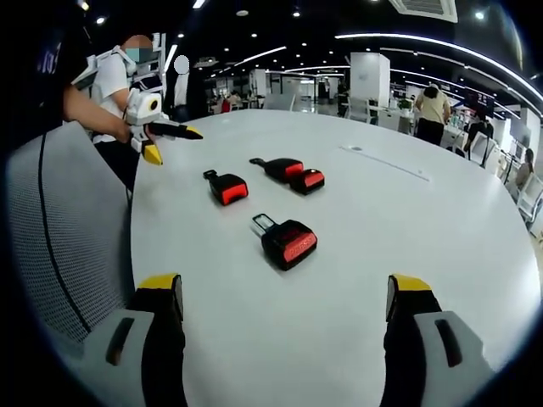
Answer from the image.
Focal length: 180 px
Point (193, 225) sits 24.5 centimeters from the camera.
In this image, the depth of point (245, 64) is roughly 517.8 centimeters.
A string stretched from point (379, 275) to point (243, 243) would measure 16.4 centimeters.
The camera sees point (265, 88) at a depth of 559.2 centimeters.
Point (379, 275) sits 16.0 centimeters from the camera.
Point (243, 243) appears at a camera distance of 21.4 centimeters.
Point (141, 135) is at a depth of 26.8 centimeters.
